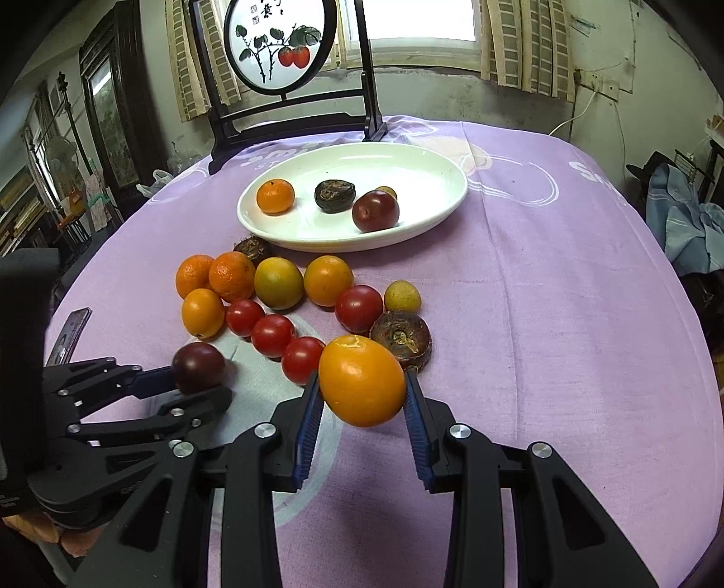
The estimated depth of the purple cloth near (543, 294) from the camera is 0.190 metres.
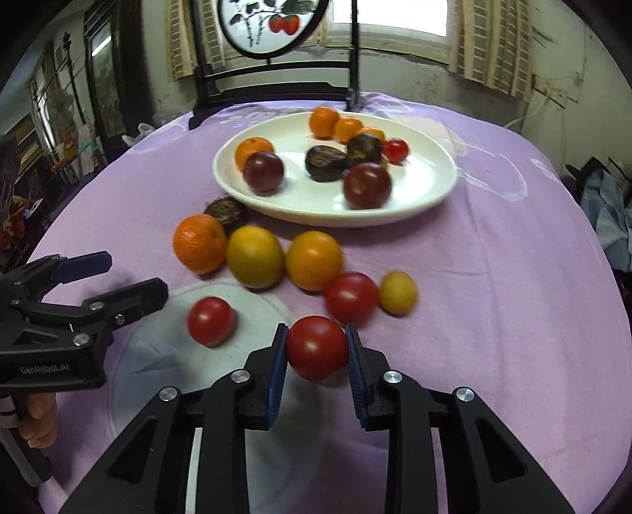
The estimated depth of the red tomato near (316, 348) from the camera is 0.102 metres.
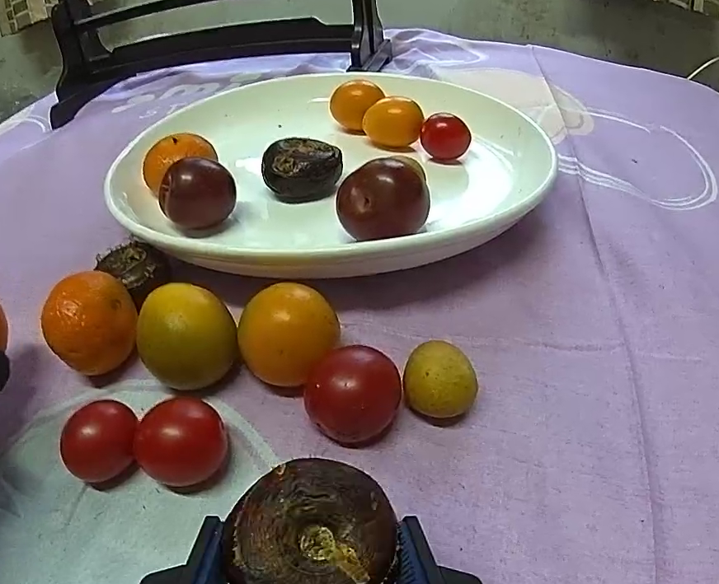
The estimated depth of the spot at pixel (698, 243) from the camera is 0.247 metres.
